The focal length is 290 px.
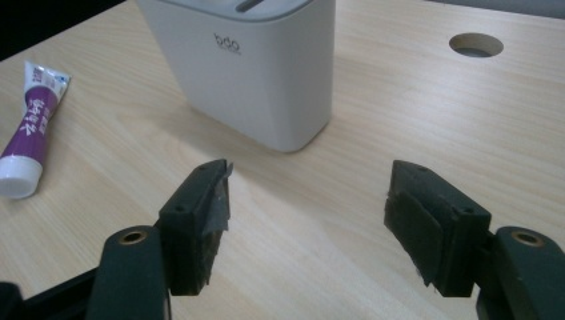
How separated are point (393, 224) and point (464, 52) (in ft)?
1.03

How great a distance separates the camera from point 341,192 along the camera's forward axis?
21.1 centimetres

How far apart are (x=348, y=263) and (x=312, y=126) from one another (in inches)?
4.10

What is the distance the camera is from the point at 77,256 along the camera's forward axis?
0.20 metres

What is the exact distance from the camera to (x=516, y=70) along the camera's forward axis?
0.882ft

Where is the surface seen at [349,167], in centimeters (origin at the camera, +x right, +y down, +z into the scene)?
(5.3, 0.5, 22.4)

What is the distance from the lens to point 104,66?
14.65 inches

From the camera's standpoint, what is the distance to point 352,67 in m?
0.30

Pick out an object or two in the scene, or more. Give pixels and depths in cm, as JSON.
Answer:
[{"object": "white holder", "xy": [255, 68], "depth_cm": 17.6}]

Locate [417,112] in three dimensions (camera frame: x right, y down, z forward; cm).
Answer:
(11.9, -4.2, 25.0)

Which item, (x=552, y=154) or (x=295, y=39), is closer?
(x=295, y=39)

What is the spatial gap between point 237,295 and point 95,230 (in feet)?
0.41

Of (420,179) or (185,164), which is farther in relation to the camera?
(185,164)

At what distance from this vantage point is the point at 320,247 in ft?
0.62

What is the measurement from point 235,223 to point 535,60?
31.5cm

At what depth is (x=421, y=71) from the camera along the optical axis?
285 mm

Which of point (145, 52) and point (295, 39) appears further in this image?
point (145, 52)

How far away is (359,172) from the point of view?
8.66 inches
